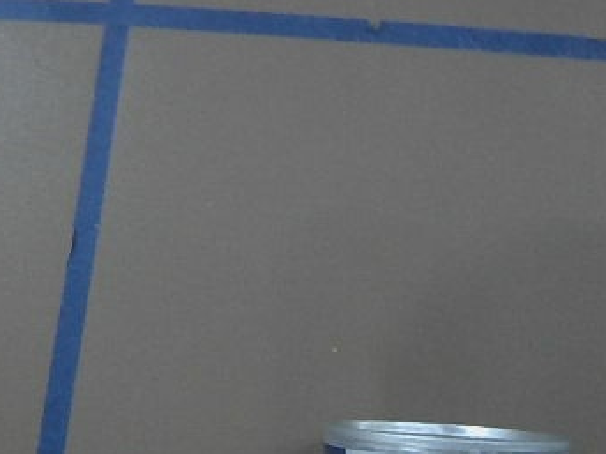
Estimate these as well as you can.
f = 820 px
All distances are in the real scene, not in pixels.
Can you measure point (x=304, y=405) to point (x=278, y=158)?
9.5 centimetres

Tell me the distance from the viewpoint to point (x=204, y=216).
31.8 centimetres

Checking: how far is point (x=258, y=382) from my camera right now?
30.5 centimetres

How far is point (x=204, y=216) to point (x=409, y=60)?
10.2 centimetres

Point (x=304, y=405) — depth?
30.3 centimetres

